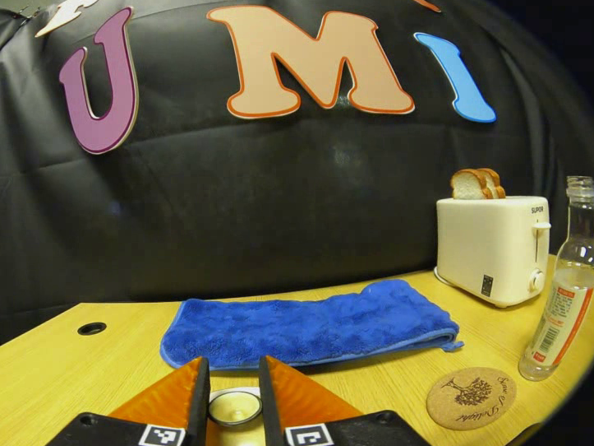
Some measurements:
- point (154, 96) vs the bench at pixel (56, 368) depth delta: 0.187 meters
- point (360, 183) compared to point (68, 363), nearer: point (68, 363)
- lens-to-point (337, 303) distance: 0.324 meters
